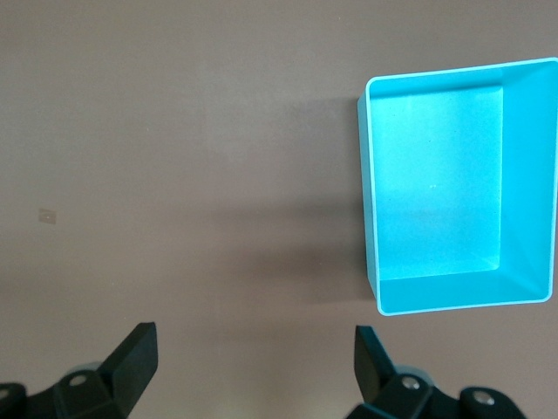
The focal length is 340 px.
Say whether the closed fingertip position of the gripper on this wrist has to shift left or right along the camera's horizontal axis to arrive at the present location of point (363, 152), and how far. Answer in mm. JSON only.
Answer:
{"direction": "right", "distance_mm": 133}

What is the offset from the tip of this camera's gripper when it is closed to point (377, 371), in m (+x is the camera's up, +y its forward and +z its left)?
(0.005, -0.050, -0.043)

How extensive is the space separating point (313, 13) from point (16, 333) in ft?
2.42

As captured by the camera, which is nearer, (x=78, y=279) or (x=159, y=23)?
(x=159, y=23)

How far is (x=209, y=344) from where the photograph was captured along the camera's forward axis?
0.60m

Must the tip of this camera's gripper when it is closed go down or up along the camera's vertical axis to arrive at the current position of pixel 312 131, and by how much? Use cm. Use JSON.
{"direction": "up", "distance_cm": 18.3}

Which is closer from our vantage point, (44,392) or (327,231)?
(44,392)

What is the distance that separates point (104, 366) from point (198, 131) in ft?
1.49

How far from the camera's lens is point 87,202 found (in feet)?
1.82

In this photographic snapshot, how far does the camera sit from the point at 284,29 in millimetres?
498

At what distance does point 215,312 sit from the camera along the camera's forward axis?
1.916 feet

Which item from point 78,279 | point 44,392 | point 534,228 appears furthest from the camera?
point 78,279

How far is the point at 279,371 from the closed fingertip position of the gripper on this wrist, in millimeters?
495

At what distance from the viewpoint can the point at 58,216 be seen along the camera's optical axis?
1.835 ft

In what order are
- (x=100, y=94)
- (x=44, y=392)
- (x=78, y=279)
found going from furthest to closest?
(x=78, y=279), (x=100, y=94), (x=44, y=392)

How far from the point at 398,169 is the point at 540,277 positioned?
248mm

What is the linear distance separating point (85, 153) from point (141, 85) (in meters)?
0.14

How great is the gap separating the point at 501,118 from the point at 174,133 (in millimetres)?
508

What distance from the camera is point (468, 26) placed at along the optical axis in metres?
0.49

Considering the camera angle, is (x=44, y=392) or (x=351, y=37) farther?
(x=351, y=37)

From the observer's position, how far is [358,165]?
53.2 centimetres

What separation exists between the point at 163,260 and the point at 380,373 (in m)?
0.51

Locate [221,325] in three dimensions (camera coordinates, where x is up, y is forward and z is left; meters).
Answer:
(-0.200, 0.588, 0.104)

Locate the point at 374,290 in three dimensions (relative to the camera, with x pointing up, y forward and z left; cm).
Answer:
(-11.7, 49.7, -13.7)

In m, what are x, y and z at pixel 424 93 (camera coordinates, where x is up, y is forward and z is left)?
(0.178, 0.509, -0.217)

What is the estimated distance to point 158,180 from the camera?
1.784 feet

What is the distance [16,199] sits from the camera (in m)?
0.56
